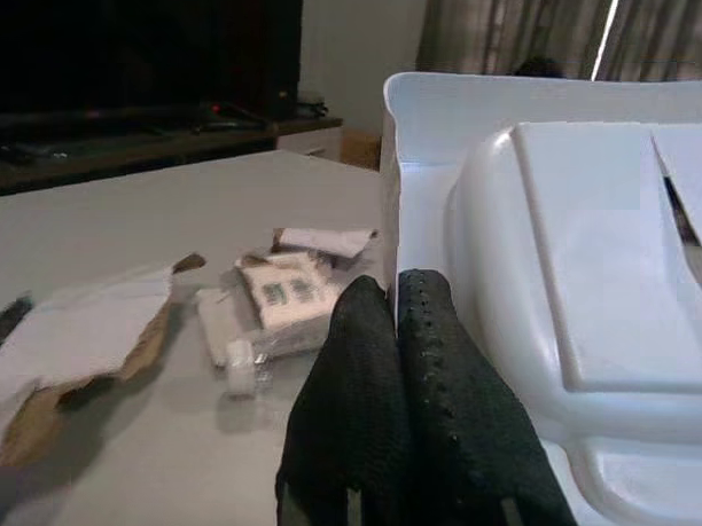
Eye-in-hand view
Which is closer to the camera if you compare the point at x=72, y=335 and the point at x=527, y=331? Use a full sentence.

In this photo, of the point at x=72, y=335 and the point at x=527, y=331, the one closer to the camera is the point at x=527, y=331.

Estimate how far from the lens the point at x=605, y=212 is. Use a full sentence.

The point at x=605, y=212 appears at a camera distance of 108 millimeters.

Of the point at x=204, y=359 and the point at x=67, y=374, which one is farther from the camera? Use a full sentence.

Comparing how far the point at x=67, y=374 and the point at x=204, y=359 are from the camera, the farther is the point at x=204, y=359.

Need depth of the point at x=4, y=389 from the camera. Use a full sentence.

The camera sees the point at x=4, y=389 at a depth of 241 millimeters.

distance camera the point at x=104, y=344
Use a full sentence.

The point at x=104, y=344 is at a depth of 265 millimeters.

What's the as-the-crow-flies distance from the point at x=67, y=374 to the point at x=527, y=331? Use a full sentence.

A string stretched from the point at x=67, y=374 to the point at x=527, y=331 would measure 242 millimeters.

